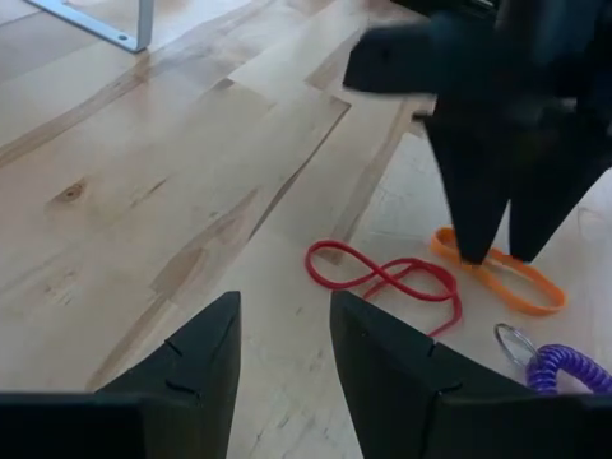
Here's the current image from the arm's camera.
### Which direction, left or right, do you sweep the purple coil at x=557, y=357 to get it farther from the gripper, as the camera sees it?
right

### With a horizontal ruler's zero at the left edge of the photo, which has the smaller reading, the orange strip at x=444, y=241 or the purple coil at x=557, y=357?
the orange strip

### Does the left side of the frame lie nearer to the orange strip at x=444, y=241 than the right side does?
no

